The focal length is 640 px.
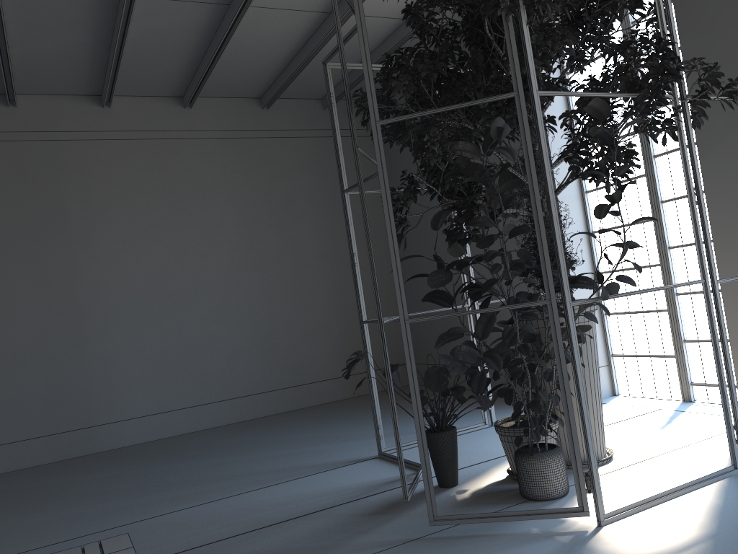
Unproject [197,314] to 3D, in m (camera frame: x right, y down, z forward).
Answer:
(-2.20, 0.48, 8.23)

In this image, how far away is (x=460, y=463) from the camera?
4801 mm

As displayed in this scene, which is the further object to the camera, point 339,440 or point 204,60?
point 204,60

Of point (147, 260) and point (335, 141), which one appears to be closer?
point (335, 141)

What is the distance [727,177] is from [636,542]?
2893 millimetres

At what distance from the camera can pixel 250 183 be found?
8.71m

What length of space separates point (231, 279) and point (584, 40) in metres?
5.58

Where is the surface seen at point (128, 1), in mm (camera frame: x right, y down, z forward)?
(-2135, -2442, 5678)

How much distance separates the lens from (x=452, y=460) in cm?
424

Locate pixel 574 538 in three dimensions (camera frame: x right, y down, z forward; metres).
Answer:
(1.01, 1.28, 3.14)

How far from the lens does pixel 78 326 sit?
760 cm

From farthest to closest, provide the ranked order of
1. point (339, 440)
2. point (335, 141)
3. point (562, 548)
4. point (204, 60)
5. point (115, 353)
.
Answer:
point (115, 353), point (204, 60), point (339, 440), point (335, 141), point (562, 548)

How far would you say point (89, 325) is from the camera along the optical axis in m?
7.65

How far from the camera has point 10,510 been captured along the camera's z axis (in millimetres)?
5366

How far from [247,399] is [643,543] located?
20.2 feet

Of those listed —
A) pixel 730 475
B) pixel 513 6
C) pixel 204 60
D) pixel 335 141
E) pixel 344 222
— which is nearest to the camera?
pixel 513 6

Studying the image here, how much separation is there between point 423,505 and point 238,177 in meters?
5.82

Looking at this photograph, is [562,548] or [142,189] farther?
[142,189]

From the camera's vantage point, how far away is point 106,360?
7691 mm

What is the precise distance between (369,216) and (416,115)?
6012 millimetres

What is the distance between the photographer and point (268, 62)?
769 centimetres

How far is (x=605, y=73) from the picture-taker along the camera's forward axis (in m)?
4.52

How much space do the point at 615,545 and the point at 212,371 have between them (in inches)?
241
